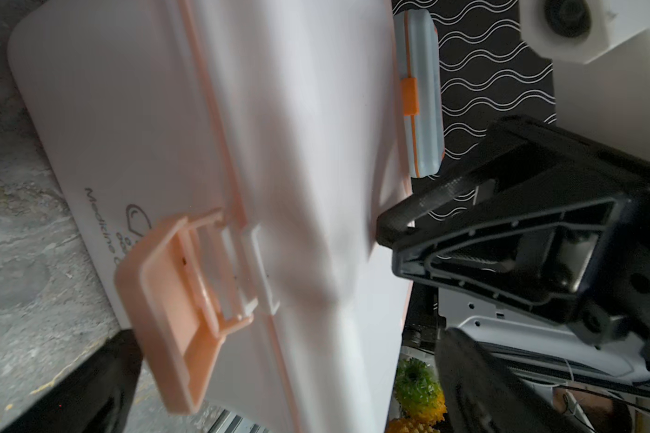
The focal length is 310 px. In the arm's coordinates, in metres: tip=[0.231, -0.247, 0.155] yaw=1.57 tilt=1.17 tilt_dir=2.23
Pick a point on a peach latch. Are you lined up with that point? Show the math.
Peach latch: at (183, 340)
Spot straight below the gripper: (229, 334)
Offset right in the image ≈ -0.022 m
Offset up in the image ≈ 0.006 m
Image right, in the arm's axes = (cos(yaw), sin(yaw)) = (cos(1.57), sin(1.57)) = (0.001, 1.000)
Image up, in the arm's axes = (-sin(yaw), cos(yaw)) = (-1.000, 0.001)
Move = offset right × image right + offset up × image up = -0.022 × (0.001, 1.000) + 0.006 × (-1.000, 0.001) = (-0.006, -0.022) m
New position = tip + move = (0.231, -0.247) + (-0.006, -0.022) = (0.225, -0.269) m
Distance to move = √((-0.006)² + (-0.022)²) = 0.023 m
Lined up (within 0.02 m)? 0.023 ≥ 0.02, so no
